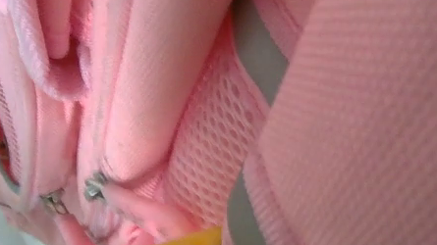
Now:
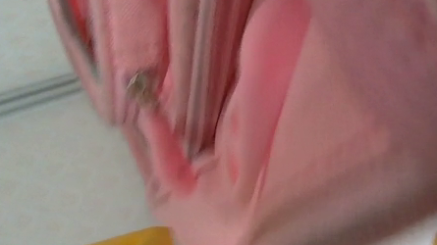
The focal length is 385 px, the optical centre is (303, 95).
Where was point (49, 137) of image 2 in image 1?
out of view
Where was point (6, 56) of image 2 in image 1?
out of view
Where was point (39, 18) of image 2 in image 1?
out of view
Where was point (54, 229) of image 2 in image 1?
out of view
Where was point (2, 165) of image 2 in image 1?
out of view
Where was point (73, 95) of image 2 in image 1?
out of view
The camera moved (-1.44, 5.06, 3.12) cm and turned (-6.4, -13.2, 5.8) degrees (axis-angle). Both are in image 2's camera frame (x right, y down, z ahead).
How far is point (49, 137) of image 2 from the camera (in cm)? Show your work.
In image 1: out of view, so can't triangulate
Depth by eye ≈ 71.7 cm
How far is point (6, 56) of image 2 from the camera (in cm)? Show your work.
In image 1: out of view, so can't triangulate
Depth by eye ≈ 59.5 cm
